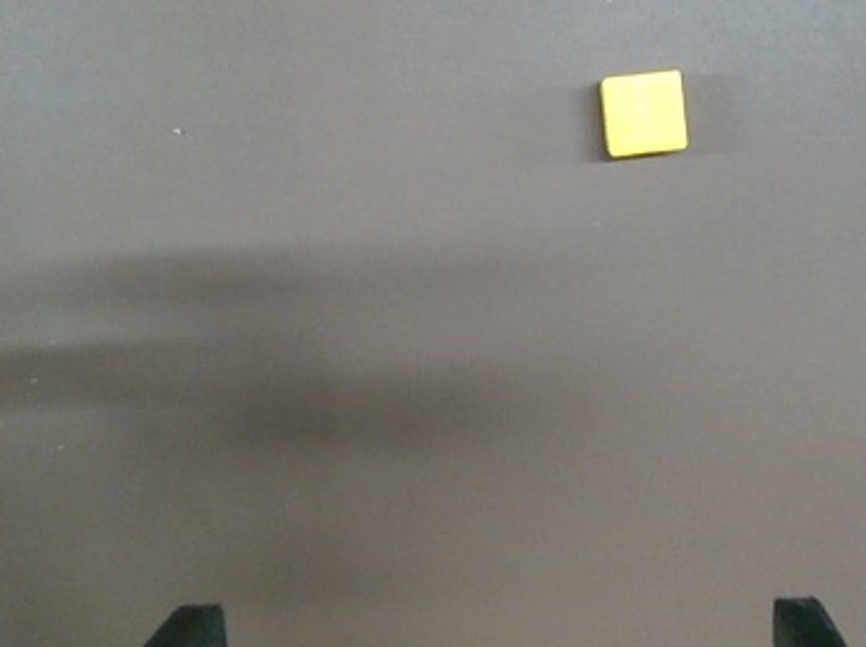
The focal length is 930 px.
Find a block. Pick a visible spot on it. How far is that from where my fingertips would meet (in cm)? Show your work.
Where the fingertips would meet: pixel (501, 617), depth ≈ 16.4 cm
Block: pixel (644, 106), depth ≈ 59.8 cm
Ahead = object depth − fingertip depth = 59.8 − 16.4 = 43.4 cm
Right of the fingertips ≈ 6.3 cm
Down from the fingertips ≈ -17.1 cm
Straight-line distance = √(ahead² + right² + down²) = √(43.4² + 6.3² + (-17.1)²) = 47.1 cm
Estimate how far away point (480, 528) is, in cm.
69.8
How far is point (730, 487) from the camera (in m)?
0.69
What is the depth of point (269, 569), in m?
0.71
